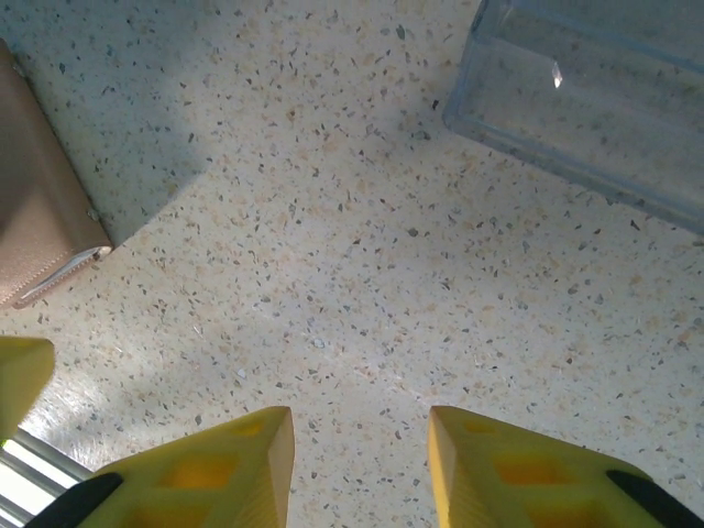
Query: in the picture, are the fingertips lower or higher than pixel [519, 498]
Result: The fingertips are higher in the picture.
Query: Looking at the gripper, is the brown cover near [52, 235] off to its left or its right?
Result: Should be left.
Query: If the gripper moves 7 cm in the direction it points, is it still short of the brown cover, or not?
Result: Yes.
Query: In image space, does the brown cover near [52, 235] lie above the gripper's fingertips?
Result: Yes.
